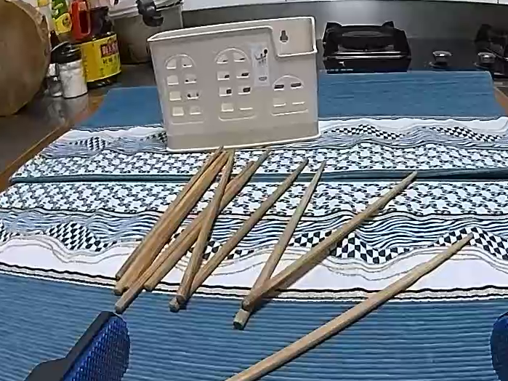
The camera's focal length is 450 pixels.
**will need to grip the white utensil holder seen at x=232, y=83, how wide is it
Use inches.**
About 7.4 in

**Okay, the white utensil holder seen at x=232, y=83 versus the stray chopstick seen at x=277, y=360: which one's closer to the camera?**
The stray chopstick

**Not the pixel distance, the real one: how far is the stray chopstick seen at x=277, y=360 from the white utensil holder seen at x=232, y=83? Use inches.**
About 13.3 in

